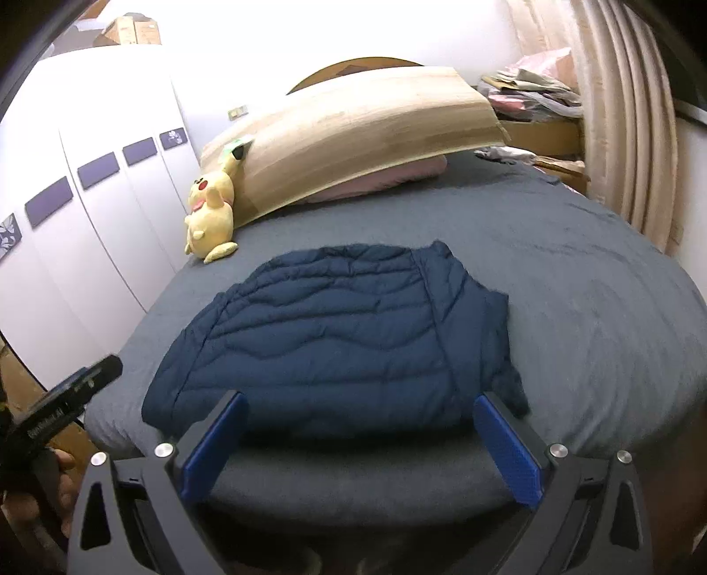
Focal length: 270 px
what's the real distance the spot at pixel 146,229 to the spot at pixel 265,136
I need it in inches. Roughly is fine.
Around 44 in
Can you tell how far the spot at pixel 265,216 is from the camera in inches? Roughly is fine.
Around 36 in
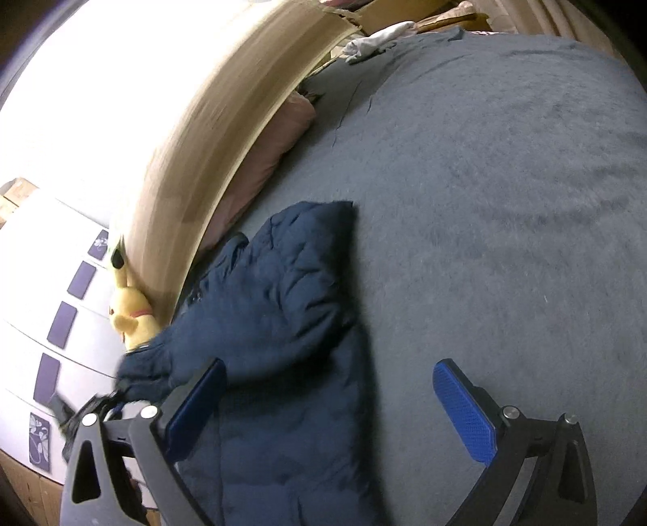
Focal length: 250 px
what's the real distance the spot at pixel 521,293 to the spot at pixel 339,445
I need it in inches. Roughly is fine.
Around 6 in
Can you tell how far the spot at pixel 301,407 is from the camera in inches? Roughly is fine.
Around 7 in
